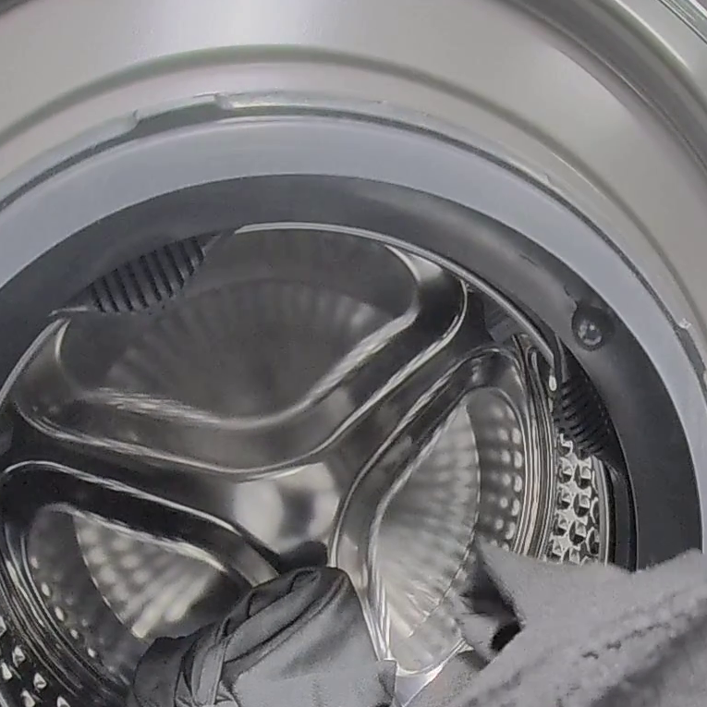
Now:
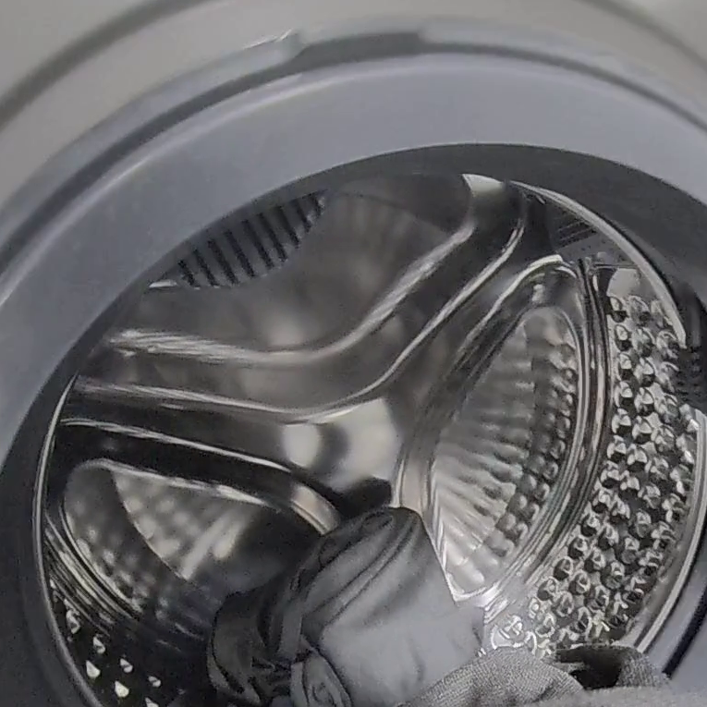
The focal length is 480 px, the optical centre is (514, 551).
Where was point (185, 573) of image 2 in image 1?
[139, 631]
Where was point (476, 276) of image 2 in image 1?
[419, 355]
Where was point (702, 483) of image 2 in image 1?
[604, 526]
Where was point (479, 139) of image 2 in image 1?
[262, 179]
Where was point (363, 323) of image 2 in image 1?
[312, 392]
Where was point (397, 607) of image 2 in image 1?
[317, 661]
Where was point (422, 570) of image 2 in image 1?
[346, 629]
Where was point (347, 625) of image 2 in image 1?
[263, 673]
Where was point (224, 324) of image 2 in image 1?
[191, 391]
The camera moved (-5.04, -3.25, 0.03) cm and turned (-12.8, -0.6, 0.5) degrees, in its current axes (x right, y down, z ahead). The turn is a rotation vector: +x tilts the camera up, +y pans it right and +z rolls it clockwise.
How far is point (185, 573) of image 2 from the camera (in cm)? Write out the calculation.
Same point in image 1: (139, 631)
Lens distortion: too large to triangulate
Depth by eye: about 34.8 cm
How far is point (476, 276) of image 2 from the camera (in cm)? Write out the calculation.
Same point in image 1: (419, 355)
Lens distortion: too large to triangulate
Depth by eye: about 35.8 cm
